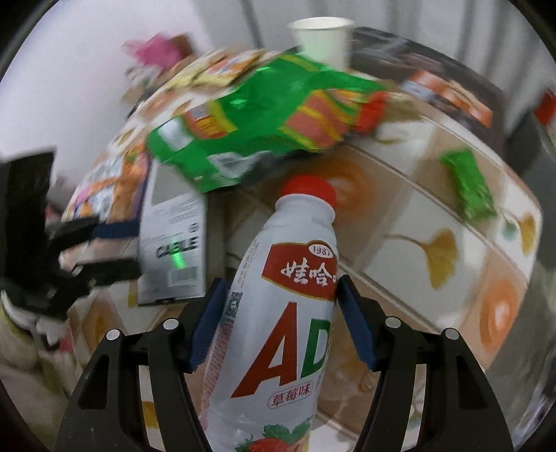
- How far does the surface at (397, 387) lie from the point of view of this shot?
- approx. 4.4 centimetres
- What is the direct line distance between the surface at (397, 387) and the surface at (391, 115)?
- approx. 23.1 centimetres
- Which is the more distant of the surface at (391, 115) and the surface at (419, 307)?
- the surface at (391, 115)
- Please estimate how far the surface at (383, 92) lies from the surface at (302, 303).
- approx. 21.1 centimetres
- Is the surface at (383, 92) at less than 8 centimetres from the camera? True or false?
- false
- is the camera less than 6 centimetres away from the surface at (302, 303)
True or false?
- false
